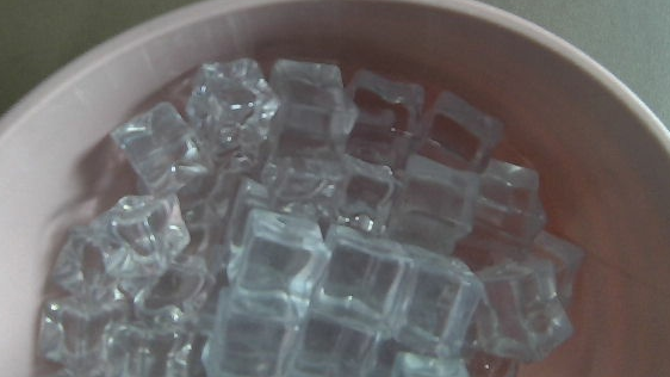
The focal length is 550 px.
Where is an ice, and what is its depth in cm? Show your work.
Pixel: (390, 105)
Edges: (370, 161), (389, 79)
Size in pixels = √((389 - 370)² + (161 - 79)²) = 84 px
Actual size ≈ 2.5 cm
Distance = focal length · actual size / size in pixels = 550 · 2.5 / 84 = 16.4 cm
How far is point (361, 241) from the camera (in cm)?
16.4
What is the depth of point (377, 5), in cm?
12.0
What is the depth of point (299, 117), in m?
0.161
